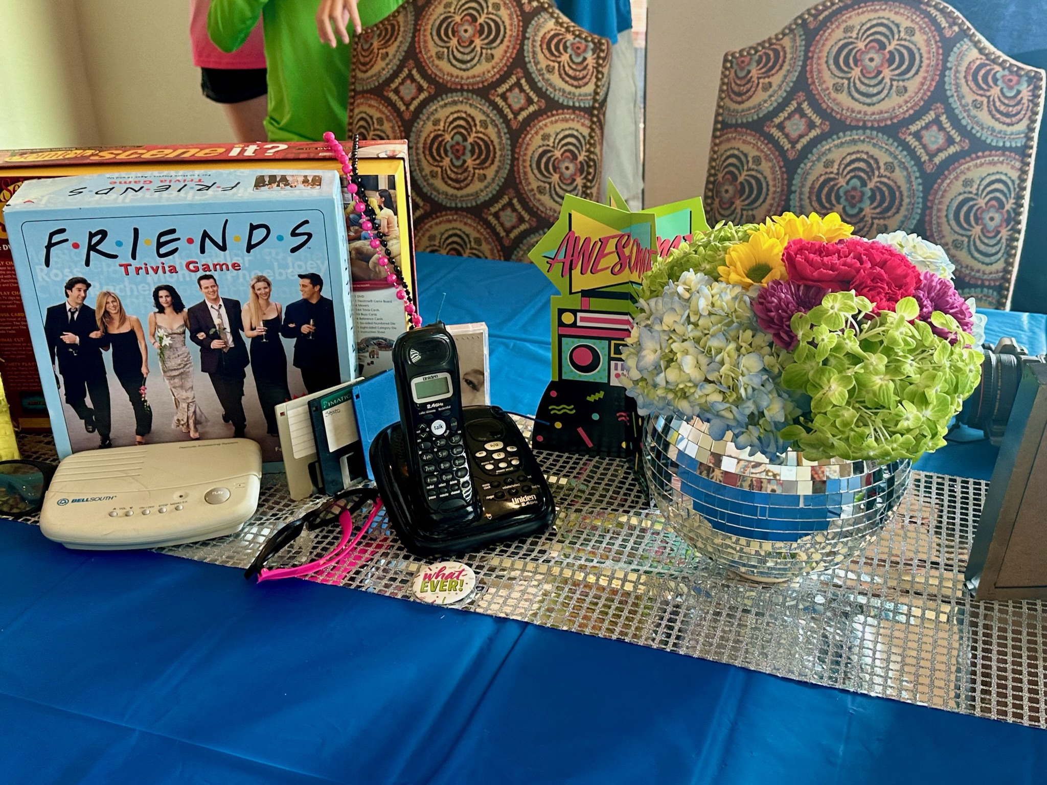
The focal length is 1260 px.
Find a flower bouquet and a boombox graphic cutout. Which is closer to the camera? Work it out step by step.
Flower bouquet: at (795, 385), depth ≈ 89.6 cm
Boombox graphic cutout: at (599, 317), depth ≈ 115.5 cm
Compare the depths: 89.6 < 115.5
Closer: flower bouquet
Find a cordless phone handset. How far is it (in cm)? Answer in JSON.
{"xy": [434, 423], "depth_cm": 107.1}
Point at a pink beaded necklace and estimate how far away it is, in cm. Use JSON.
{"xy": [372, 223], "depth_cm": 116.0}
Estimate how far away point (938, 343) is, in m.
0.878
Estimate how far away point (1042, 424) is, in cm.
95.5
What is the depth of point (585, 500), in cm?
114.9
